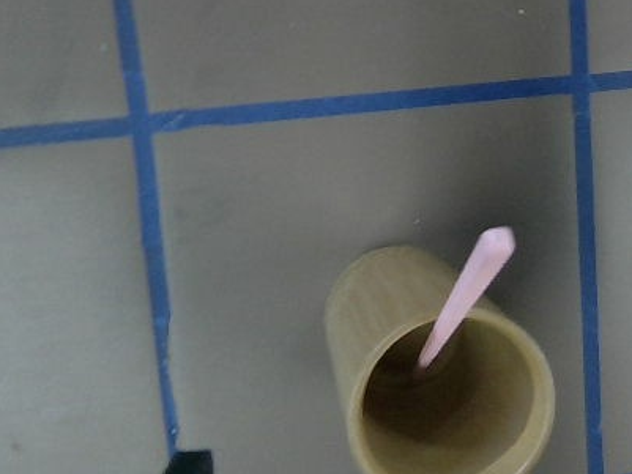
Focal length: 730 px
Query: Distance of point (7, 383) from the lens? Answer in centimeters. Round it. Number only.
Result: 40
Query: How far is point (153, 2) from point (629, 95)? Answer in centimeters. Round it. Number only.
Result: 26
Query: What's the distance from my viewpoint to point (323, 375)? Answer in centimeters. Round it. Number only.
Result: 41
